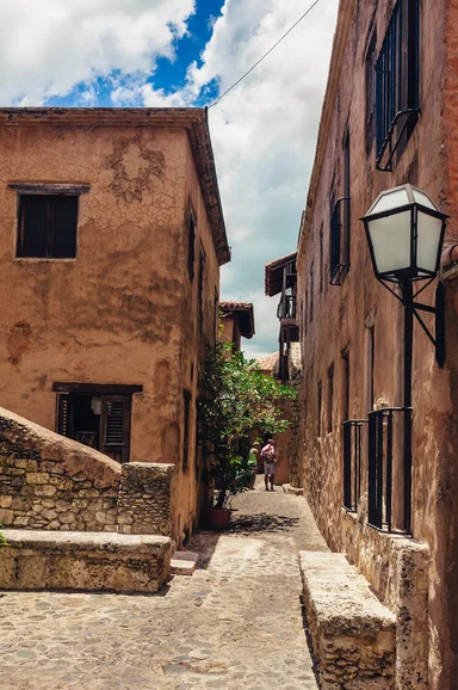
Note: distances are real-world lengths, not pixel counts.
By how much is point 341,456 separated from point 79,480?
10.8ft

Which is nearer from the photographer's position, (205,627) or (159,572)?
(205,627)

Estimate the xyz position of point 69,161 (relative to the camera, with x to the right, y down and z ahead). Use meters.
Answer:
(-2.42, -2.79, 10.72)

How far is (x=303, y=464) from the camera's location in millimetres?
20660

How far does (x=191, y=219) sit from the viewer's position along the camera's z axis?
1160 cm

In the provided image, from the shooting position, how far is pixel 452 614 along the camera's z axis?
157 inches

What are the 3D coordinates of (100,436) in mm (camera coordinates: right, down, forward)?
(-1864, 1327, 10223)

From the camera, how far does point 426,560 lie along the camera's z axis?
13.9 feet

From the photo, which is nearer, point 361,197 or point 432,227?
point 432,227

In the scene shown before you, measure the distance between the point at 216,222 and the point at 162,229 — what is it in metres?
4.63

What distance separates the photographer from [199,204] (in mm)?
12777

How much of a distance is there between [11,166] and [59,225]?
3.83 feet

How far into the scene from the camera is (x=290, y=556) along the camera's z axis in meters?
10.5

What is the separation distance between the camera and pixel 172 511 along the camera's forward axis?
9.55m

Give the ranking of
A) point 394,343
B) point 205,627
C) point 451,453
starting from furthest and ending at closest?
point 205,627 → point 394,343 → point 451,453

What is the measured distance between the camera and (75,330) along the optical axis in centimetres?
1051

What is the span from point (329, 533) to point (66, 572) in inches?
169

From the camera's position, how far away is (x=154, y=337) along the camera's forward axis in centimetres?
1035

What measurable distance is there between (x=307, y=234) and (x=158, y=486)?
1240 cm

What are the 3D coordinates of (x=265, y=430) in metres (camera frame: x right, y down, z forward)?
(0.75, 1.76, 14.55)

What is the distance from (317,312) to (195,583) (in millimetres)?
7501

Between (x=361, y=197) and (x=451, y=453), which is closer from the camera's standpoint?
(x=451, y=453)

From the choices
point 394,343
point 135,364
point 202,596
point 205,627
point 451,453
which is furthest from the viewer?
point 135,364
